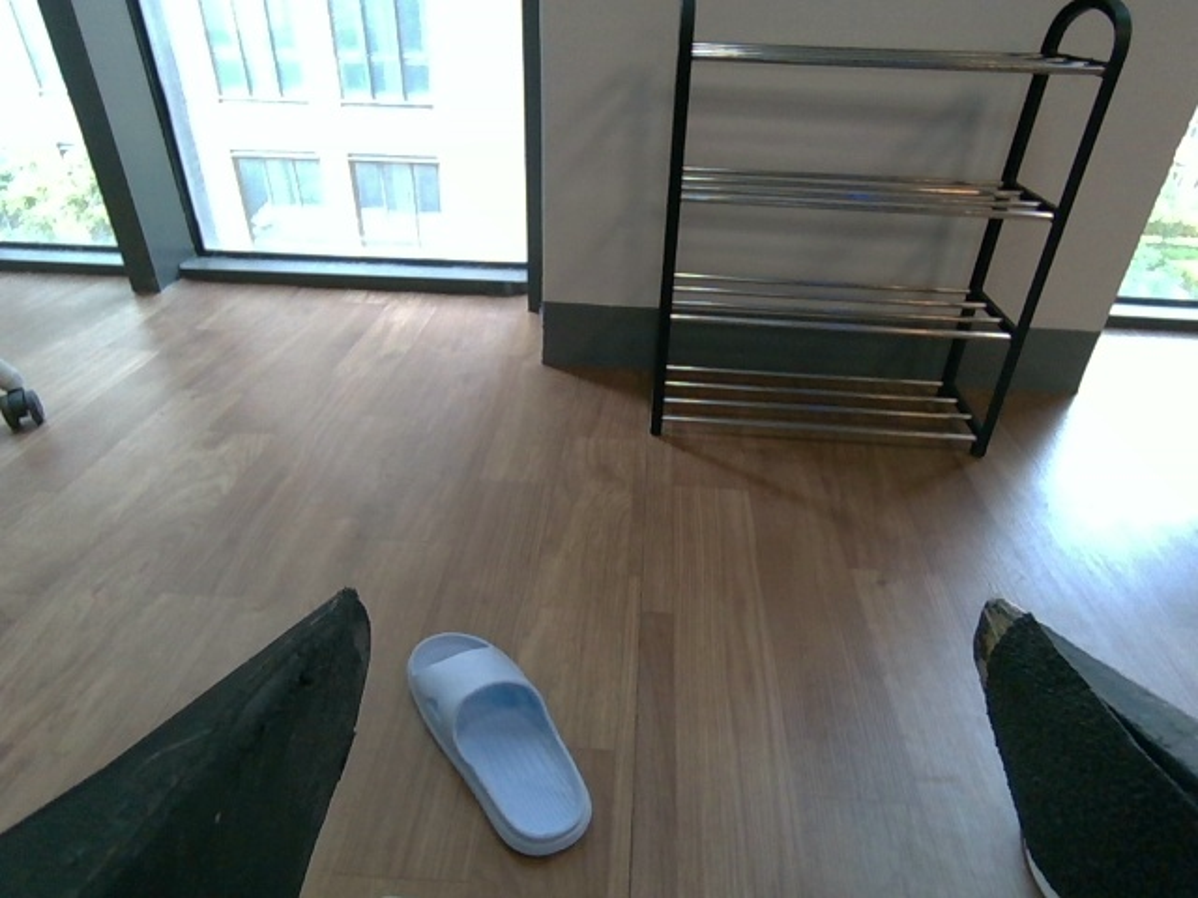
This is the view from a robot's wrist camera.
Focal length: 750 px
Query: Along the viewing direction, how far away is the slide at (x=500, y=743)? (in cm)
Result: Approximately 63.8 centimetres.
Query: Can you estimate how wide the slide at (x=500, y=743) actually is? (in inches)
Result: Approximately 3.6 inches.
